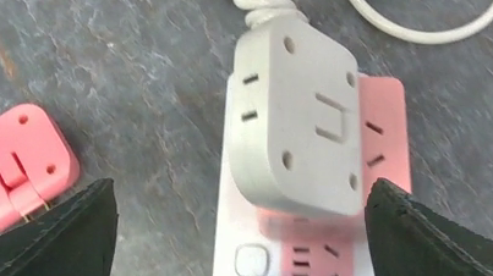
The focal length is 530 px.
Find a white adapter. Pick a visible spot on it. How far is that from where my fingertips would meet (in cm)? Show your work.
Where the fingertips would meet: pixel (241, 188), depth ≈ 15.0 cm
White adapter: pixel (290, 121), depth ≈ 16.9 cm
Forward = object depth - fingertip depth = 16.9 - 15.0 = 1.9 cm
Right of the fingertips ≈ 1.5 cm
Down from the fingertips ≈ -1.9 cm
Total distance = sqrt(forward^2 + right^2 + down^2) = sqrt(1.9^2 + 1.5^2 + (-1.9)^2) = 3.1 cm
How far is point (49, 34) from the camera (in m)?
0.337
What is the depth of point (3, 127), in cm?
30.0
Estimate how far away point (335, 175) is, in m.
0.180
